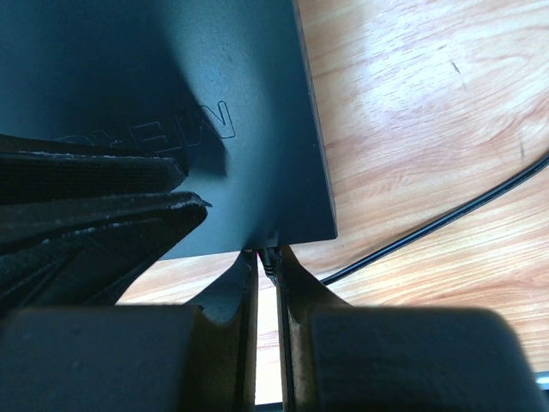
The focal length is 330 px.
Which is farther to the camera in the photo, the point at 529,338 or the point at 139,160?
the point at 529,338

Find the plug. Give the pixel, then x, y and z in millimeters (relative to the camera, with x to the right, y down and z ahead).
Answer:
[271,256], at (0, 20, 128)

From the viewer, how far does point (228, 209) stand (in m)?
0.117

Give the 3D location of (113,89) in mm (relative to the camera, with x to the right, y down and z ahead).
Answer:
(-46, -34, 97)

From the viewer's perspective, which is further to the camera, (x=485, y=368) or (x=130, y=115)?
(x=130, y=115)

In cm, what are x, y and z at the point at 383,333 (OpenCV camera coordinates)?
(1.1, 1.3, 3.2)

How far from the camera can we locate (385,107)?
0.116 m

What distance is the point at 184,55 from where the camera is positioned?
0.294ft

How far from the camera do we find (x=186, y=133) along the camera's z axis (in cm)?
10.2

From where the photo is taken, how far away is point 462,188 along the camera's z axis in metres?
0.128

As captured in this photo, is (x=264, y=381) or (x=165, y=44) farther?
(x=264, y=381)

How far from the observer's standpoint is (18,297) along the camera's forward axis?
6.4 cm

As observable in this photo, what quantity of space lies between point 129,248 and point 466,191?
0.401 feet

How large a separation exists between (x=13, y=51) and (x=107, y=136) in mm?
34

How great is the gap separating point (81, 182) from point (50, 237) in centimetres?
2.7

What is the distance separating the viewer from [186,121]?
3.94 inches

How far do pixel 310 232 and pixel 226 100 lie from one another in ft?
0.173

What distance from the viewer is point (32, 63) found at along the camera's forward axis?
0.316 ft
